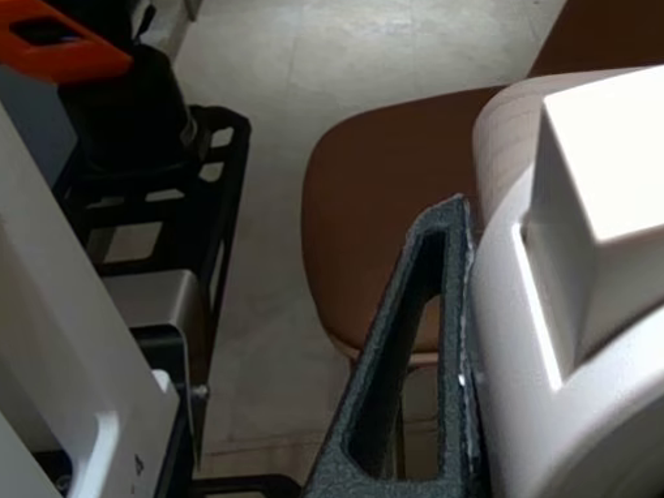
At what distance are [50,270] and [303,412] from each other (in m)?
1.001

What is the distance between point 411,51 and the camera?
2392 mm

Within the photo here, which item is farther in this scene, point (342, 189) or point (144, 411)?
point (342, 189)

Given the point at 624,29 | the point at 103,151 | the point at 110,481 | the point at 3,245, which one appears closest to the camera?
the point at 3,245

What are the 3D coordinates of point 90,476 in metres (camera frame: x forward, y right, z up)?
(0.448, -0.118, -0.115)

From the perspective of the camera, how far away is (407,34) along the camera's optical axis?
2.493 m

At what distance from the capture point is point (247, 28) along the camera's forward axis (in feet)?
8.923

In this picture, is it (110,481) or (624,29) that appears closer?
(110,481)

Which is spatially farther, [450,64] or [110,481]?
[450,64]

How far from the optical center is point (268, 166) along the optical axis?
2026 millimetres

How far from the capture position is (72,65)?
0.657 metres

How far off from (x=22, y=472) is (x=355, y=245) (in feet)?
1.752

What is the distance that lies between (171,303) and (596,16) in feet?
2.119

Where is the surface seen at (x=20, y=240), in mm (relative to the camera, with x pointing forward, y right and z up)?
(398, -134, 4)

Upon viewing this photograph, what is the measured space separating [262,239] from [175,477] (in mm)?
1285

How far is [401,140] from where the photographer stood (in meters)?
1.037

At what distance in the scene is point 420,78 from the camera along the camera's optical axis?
2250 millimetres

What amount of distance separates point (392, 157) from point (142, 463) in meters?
0.595

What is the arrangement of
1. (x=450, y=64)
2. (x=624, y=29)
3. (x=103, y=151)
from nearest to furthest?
(x=103, y=151)
(x=624, y=29)
(x=450, y=64)

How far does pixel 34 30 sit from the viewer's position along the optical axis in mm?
636

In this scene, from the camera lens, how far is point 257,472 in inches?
51.41

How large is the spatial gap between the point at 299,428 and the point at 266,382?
0.127m

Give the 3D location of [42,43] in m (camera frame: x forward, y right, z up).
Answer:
(0.644, -0.201, 0.147)
